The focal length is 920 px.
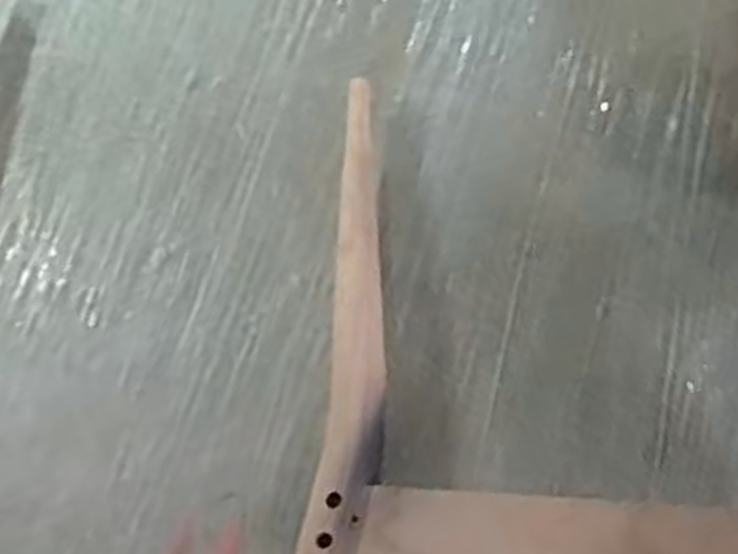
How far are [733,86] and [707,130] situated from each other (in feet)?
0.143

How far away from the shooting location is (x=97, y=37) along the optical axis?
0.807 m

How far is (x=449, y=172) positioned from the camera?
0.688 meters

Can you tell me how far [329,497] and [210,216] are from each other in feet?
0.799

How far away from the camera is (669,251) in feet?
2.019

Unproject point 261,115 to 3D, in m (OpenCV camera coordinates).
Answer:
(-0.076, -0.124, 0.749)

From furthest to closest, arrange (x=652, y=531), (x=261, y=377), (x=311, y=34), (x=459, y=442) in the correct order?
(x=311, y=34), (x=261, y=377), (x=459, y=442), (x=652, y=531)

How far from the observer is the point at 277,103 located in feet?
2.459

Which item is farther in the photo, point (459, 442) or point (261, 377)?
point (261, 377)

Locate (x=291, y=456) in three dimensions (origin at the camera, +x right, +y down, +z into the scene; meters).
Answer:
(-0.047, 0.119, 0.644)

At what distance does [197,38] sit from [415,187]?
22.6cm

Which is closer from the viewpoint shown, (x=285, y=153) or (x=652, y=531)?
(x=652, y=531)

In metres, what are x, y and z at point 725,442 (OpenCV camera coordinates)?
(0.231, 0.110, 0.568)

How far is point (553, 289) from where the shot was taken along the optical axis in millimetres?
632

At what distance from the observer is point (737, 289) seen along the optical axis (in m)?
0.595

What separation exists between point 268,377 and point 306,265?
0.084 m

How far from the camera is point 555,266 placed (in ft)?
2.086

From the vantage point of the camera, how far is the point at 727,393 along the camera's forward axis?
57.7 cm

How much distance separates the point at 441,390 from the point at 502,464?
67mm

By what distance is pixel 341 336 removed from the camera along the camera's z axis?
2.072ft

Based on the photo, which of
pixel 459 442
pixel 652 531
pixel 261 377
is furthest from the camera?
pixel 261 377

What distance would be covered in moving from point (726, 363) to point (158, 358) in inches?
15.42
